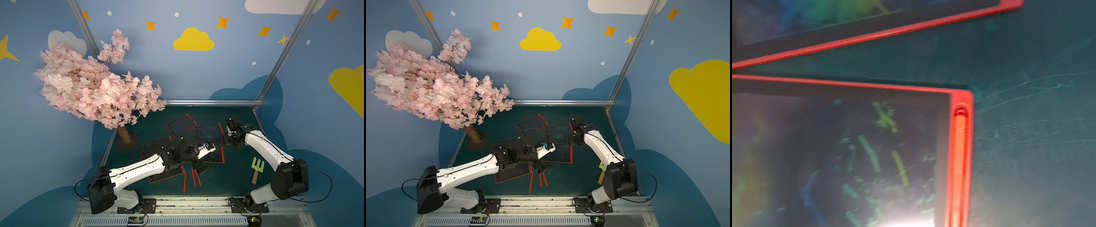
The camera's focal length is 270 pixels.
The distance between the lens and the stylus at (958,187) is 7.9 inches.
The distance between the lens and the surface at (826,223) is 8.8 inches.
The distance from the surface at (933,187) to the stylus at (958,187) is 0.8 inches.
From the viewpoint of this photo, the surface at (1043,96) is 7.3 inches away.
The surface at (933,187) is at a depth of 8.0 inches.
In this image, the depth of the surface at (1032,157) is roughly 7.4 inches.
